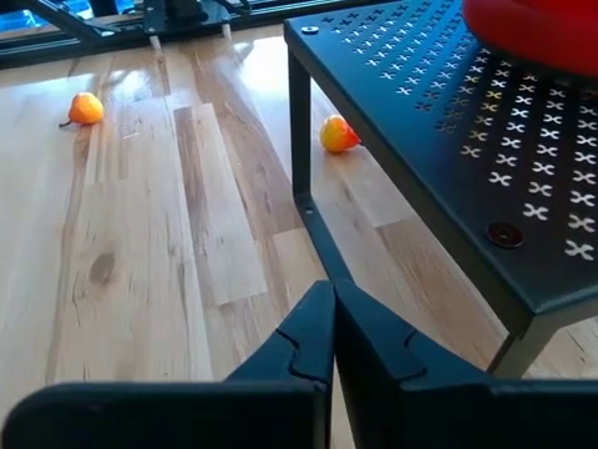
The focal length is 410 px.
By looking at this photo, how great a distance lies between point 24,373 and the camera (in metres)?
0.23

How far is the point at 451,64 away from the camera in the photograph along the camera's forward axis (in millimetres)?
189

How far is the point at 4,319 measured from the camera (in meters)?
0.26

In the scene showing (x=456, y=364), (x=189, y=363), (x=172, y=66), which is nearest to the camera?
(x=456, y=364)

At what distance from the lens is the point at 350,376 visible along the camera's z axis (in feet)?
0.28

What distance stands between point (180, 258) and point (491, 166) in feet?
0.74

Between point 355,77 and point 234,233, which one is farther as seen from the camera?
point 234,233

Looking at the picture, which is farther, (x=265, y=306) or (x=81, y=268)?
(x=81, y=268)

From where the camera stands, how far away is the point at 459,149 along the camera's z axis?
13.9cm

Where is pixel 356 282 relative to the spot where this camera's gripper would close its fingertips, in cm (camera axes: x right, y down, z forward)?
(2.8, 1.9, 15.9)

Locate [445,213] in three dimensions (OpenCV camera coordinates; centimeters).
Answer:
(4.3, -0.3, 11.9)

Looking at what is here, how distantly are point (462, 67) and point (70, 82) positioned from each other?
0.52 meters

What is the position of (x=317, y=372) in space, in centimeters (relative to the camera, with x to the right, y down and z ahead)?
(0.3, 2.2, 6.0)

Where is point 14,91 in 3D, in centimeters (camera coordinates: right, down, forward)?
(-36.8, -17.1, 51.8)

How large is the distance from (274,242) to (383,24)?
6.25 inches

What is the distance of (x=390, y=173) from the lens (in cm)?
14.8

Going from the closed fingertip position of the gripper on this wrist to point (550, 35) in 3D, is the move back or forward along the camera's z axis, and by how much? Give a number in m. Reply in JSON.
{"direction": "forward", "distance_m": 0.040}

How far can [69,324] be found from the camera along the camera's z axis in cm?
25.7

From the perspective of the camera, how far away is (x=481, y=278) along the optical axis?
0.11 metres

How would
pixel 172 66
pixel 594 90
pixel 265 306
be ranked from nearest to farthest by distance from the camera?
1. pixel 594 90
2. pixel 265 306
3. pixel 172 66

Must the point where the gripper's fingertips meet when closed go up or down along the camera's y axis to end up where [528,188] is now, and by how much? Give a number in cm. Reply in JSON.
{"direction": "up", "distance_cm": 3.0}

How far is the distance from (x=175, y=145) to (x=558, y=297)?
0.37 meters

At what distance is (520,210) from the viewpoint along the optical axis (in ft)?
0.38

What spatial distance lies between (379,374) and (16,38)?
77.2 cm

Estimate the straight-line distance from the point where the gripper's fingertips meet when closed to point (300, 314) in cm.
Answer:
2.8

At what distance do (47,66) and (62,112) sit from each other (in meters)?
0.17

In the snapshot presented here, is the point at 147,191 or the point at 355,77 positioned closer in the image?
the point at 355,77
